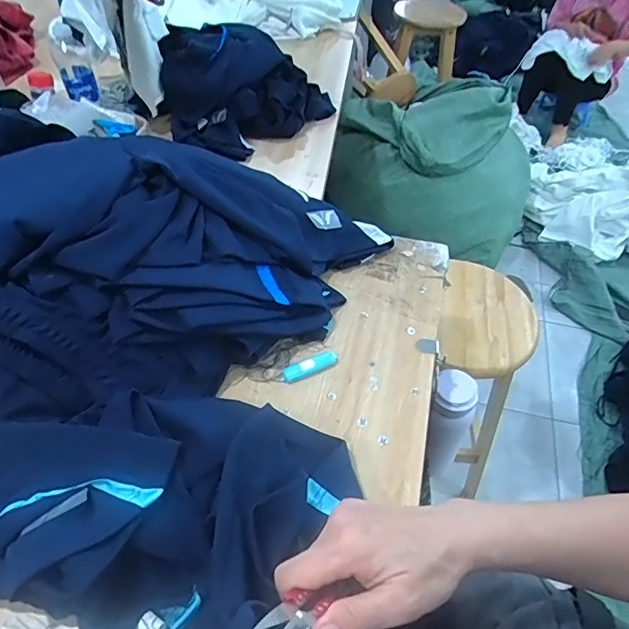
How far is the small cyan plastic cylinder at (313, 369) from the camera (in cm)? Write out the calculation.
Edges: (282, 378), (337, 355)
Actual size: about 7.4 cm
Apparent size = sqrt((337 - 282)^2 + (378 - 355)^2) = 60 px
Focal length: about 490 px
Depth = focal length * actual size / apparent size = 490 * 7.4 / 60 = 60.4 cm
